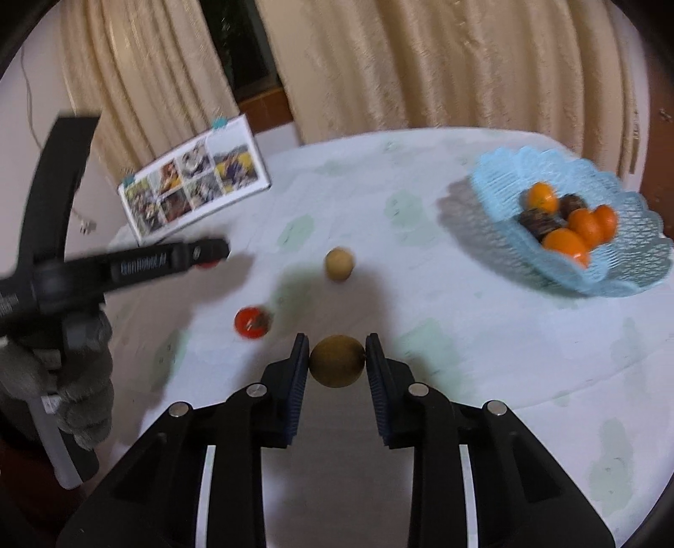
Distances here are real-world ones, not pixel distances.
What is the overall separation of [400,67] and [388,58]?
0.04 m

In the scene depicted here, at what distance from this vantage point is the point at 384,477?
0.340 feet

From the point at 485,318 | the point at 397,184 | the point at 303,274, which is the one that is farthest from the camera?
the point at 397,184

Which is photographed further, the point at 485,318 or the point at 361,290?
the point at 361,290

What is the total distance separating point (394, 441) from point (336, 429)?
0.261ft

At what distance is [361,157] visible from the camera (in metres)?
0.42

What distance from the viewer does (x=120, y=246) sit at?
49.4 cm

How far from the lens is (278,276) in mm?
243

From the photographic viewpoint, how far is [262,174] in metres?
0.41

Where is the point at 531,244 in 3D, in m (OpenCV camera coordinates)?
(0.116, -0.018, 0.122)

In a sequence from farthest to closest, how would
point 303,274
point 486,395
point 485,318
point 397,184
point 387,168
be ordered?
point 387,168
point 397,184
point 303,274
point 485,318
point 486,395

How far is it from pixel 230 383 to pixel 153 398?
0.285 ft

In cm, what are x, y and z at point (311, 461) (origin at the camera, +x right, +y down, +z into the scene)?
(-1.4, 10.5, 11.8)

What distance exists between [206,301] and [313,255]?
120 mm

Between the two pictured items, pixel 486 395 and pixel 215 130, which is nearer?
pixel 486 395

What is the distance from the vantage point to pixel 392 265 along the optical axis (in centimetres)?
21.5

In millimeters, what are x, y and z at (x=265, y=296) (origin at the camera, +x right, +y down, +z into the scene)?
(-64, 20, 226)

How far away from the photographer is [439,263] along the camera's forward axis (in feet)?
0.66

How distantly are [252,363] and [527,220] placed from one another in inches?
10.06

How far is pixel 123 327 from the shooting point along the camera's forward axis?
248 millimetres

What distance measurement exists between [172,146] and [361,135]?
615 mm

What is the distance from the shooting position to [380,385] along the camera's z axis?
0.277 feet
